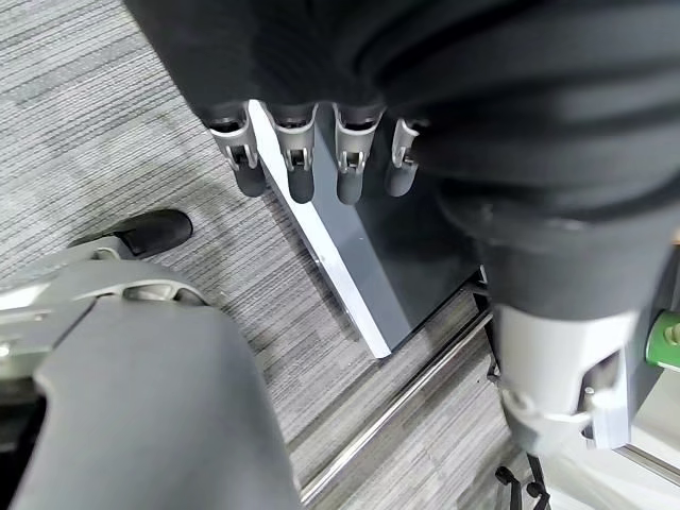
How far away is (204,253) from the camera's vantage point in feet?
2.033

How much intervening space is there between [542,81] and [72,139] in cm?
65.6

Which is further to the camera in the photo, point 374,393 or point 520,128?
point 374,393

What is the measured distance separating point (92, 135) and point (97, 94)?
6.1 centimetres

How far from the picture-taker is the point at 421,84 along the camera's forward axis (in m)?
0.052

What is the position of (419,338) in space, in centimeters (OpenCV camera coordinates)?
(20.6, 17.8, 93.0)

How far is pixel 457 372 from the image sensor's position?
1.045 metres

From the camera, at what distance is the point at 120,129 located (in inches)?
20.78

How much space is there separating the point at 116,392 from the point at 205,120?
0.354 feet

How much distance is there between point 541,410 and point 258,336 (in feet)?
2.201

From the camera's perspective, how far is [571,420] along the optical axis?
73 mm

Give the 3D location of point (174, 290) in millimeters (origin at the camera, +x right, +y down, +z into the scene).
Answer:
(-104, 10, 205)

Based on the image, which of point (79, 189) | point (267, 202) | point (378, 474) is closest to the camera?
point (79, 189)

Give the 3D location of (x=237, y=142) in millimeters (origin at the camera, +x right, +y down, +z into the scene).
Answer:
(-41, -50, 128)

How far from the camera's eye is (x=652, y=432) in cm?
77.7

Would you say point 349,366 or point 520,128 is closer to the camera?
point 520,128

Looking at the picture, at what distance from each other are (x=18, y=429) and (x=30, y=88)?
0.563 m

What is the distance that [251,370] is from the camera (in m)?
0.176

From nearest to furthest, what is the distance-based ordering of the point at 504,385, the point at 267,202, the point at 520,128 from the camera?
the point at 520,128, the point at 504,385, the point at 267,202

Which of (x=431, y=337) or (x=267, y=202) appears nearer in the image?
(x=267, y=202)

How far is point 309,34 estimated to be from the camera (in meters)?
0.058

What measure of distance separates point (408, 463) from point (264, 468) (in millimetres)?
1021

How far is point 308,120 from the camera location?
128 millimetres
